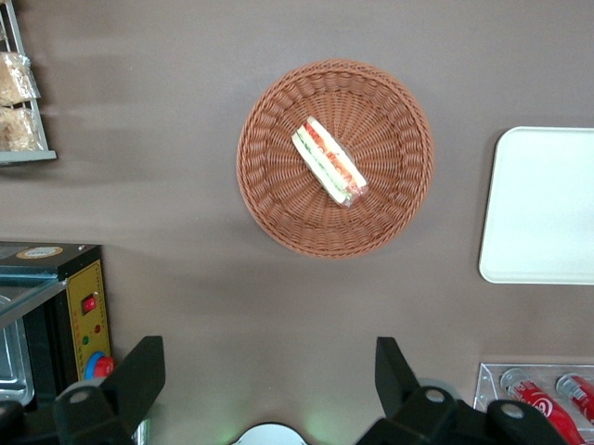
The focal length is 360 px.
The physical width of the sandwich comes out to 51 millimeters.
In camera coordinates, the table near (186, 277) has a depth of 640 millimeters.
The estimated distance from the table to the sandwich near (329, 162) is 336 millimeters.
